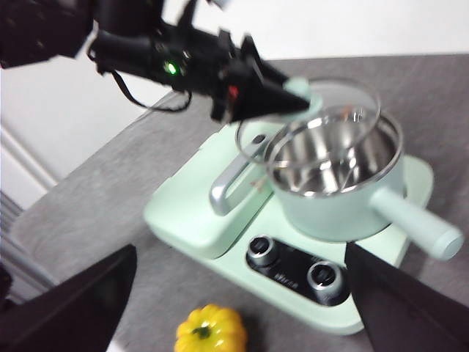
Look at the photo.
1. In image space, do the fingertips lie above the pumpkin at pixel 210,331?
yes
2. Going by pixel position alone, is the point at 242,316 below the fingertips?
yes
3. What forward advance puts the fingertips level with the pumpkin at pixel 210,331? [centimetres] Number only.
17.6
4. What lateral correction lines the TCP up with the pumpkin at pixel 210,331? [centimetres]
left by 3.3
